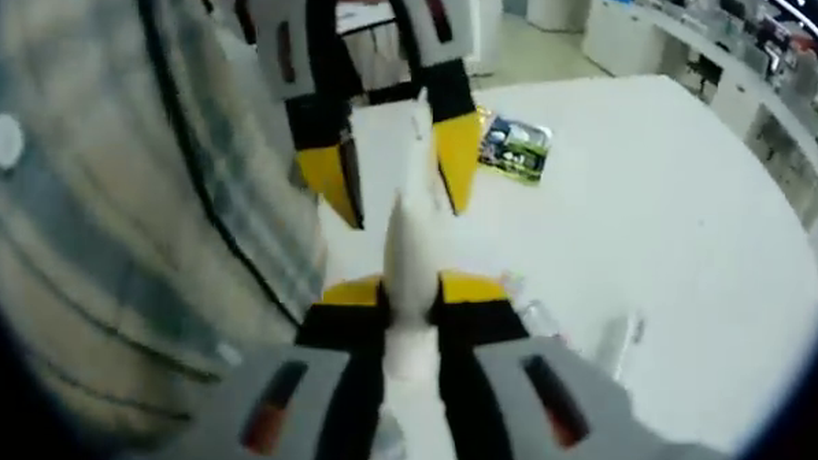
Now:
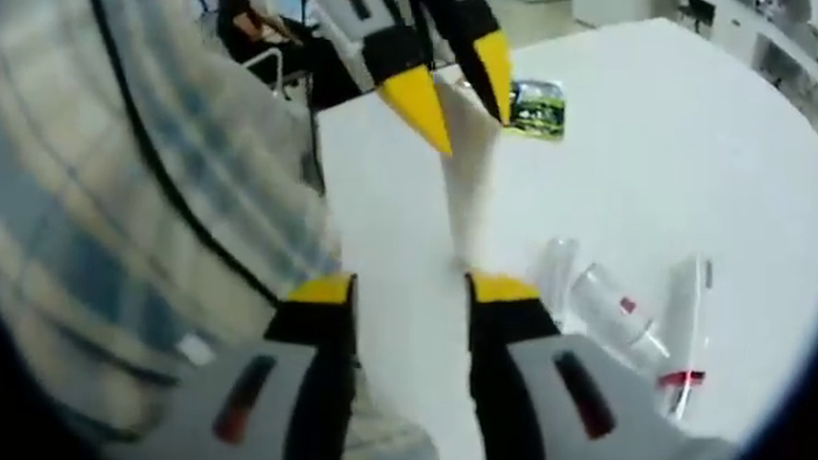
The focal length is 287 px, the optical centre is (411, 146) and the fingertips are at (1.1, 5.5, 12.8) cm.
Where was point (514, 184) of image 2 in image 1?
[485, 218]
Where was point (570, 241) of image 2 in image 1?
[521, 277]
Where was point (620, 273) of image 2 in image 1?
[559, 313]
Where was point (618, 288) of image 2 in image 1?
[555, 325]
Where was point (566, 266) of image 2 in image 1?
[512, 297]
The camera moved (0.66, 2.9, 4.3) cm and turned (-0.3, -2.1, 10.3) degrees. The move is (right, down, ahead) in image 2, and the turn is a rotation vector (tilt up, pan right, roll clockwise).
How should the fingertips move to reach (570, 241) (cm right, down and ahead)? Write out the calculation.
In image 1: (521, 277)
Lens distortion: too large to triangulate
Depth: about 21.6 cm
Right of the camera: about 14.1 cm
Down from the camera: about 8.4 cm
From the fingertips = (right, down, depth) - fingertips = (14.1, 8.4, 21.6) - (1.1, 5.5, 12.8) = (13.0, 2.9, 8.8) cm
Is that point where the fingertips would close? no
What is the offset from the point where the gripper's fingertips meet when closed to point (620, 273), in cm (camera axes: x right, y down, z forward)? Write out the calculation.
In image 1: (559, 313)
Lens distortion: too large to triangulate
Depth: about 19.8 cm
Right of the camera: about 19.7 cm
Down from the camera: about 11.9 cm
From the fingertips = (right, down, depth) - fingertips = (19.7, 11.9, 19.8) - (1.1, 5.5, 12.8) = (18.6, 6.4, 7.0) cm
Is that point where the fingertips would close? no
